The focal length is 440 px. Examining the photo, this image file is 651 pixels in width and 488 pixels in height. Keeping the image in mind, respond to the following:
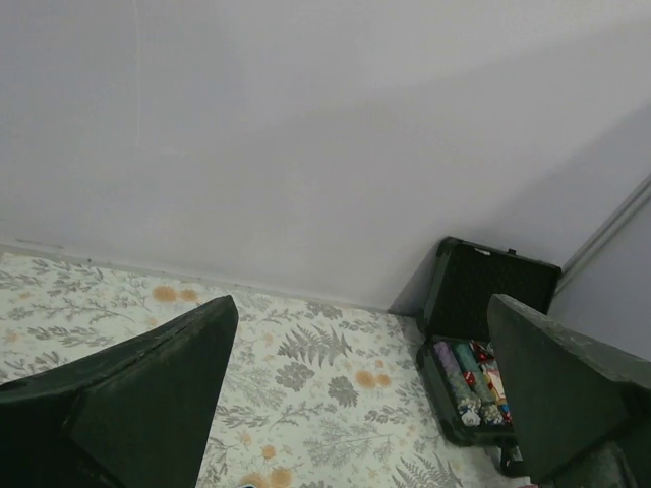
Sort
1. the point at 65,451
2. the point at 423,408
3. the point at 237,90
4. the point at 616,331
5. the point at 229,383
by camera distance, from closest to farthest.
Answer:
the point at 65,451 < the point at 237,90 < the point at 229,383 < the point at 423,408 < the point at 616,331

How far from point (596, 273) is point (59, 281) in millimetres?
1073

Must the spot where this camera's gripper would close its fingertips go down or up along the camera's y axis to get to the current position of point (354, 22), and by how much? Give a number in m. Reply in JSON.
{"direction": "up", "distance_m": 0.322}

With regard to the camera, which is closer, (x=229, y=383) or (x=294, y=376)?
(x=229, y=383)

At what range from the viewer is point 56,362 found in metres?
0.61

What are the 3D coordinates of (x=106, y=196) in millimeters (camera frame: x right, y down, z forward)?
(-336, -73, 705)

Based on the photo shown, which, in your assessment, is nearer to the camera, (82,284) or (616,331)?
(82,284)

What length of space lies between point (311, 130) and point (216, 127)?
0.466 ft

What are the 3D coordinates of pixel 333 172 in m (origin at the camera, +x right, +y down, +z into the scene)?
(0.015, -0.121, 0.744)

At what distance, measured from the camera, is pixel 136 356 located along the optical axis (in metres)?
0.09

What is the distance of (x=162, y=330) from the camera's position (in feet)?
0.37

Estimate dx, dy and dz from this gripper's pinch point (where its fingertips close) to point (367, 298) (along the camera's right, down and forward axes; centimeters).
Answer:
(8.4, 10.0, 81.3)

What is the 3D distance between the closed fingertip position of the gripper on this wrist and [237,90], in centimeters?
55.4

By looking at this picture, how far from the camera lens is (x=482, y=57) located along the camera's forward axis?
2.156 ft

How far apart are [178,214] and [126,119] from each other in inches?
6.69

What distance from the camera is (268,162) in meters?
0.71

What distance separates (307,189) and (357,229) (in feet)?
0.44

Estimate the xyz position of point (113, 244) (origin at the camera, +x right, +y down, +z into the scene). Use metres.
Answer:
(-0.353, 0.001, 0.763)

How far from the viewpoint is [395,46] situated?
2.050 ft

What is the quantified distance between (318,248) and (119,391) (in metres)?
0.76

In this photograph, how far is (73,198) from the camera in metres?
0.70

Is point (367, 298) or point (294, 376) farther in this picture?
point (367, 298)

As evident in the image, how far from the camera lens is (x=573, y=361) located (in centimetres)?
8.4

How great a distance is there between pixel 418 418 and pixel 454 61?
0.61 meters

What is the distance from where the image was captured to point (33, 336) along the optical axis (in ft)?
2.07

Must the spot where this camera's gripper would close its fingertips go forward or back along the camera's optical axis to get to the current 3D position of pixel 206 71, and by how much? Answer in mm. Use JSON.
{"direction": "forward", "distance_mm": 460}

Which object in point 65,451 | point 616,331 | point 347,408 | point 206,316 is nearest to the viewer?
point 65,451
